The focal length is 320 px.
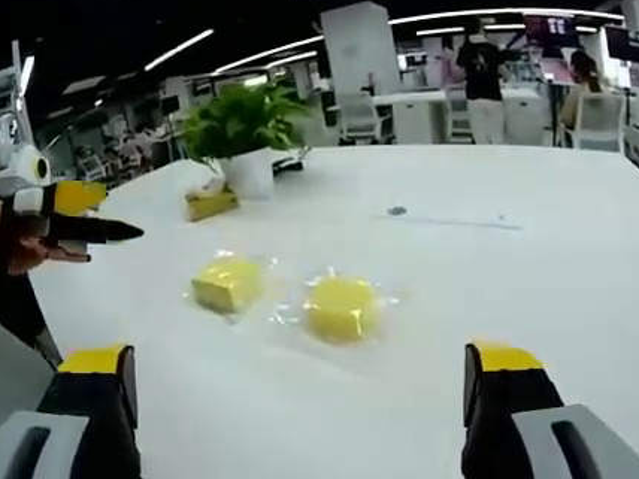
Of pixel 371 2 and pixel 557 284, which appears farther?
pixel 371 2

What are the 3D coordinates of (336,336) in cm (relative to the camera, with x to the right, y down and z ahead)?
(2.0, 11.1, 35.0)

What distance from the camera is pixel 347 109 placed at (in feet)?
11.42

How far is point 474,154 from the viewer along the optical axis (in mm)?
876

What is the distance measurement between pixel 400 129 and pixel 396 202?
2.73m

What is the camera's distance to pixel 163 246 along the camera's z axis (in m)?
0.67

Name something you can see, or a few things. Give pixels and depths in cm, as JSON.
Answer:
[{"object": "table", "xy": [538, 306], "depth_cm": 31.0}]

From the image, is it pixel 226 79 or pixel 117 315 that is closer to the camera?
pixel 117 315

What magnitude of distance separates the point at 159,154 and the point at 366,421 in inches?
239.50

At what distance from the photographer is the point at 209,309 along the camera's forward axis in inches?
17.18

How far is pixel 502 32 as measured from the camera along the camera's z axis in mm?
4188

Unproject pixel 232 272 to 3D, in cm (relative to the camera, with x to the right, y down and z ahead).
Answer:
(-12.5, 4.9, 44.3)

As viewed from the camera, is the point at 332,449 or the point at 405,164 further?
the point at 405,164

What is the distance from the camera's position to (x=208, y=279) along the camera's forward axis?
433 mm

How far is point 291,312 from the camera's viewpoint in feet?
1.33

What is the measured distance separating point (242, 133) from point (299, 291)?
50.8 cm

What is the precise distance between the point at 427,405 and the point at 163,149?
6110mm

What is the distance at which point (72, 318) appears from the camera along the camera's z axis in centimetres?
44.2
